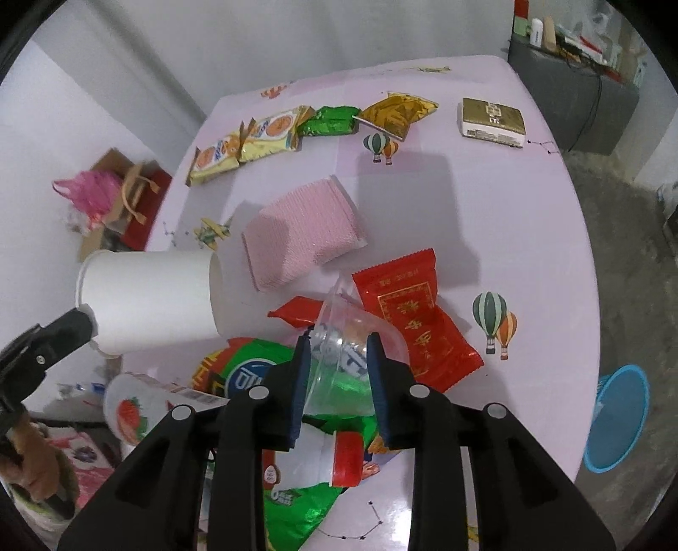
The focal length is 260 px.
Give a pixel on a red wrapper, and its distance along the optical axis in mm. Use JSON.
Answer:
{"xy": [415, 313], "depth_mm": 192}

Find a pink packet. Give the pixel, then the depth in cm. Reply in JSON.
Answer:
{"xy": [305, 233], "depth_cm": 22.9}

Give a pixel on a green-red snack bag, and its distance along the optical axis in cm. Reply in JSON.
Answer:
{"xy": [241, 373], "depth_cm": 19.2}

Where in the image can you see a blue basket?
(618, 419)

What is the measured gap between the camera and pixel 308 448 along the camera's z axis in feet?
0.427

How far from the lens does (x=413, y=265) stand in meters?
0.193

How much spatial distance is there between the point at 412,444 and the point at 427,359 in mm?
121

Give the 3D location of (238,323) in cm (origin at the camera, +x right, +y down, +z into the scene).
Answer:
(-9.9, 4.4, 24.9)

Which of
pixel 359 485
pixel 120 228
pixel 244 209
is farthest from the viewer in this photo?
pixel 120 228

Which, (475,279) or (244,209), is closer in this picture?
(475,279)

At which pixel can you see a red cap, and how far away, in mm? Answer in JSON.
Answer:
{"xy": [345, 459], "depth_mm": 128}

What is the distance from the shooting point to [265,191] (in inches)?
11.50

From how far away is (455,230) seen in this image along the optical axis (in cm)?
21.4

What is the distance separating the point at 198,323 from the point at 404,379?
0.334ft

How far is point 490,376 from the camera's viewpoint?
0.169 m

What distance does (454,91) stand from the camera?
268 millimetres

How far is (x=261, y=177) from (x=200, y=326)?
0.239 metres

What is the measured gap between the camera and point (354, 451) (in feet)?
0.436

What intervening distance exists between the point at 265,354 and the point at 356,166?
211 mm

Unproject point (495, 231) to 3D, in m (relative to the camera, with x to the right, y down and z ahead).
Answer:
(0.144, -0.044, 0.202)

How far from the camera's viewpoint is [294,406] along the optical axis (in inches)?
2.99

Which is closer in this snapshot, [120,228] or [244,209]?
[244,209]

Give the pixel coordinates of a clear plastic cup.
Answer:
(351, 334)
